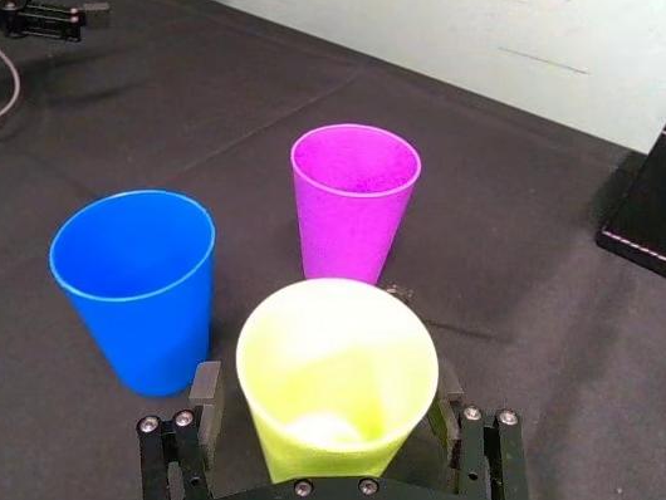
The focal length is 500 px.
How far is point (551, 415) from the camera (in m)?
0.232
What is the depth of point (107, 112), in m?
0.436
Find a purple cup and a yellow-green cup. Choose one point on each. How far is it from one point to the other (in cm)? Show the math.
Purple cup: pixel (352, 199), depth ~ 22.5 cm
Yellow-green cup: pixel (337, 381), depth ~ 18.8 cm
Offset in the image plane ~ 7.2 cm
Depth offset = 22.5 - 18.8 = 3.7 cm
Straight-line distance = sqrt(offset in the image plane**2 + depth offset**2) = sqrt(7.2**2 + 3.7**2) = 8.1 cm
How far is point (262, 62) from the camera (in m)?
0.527
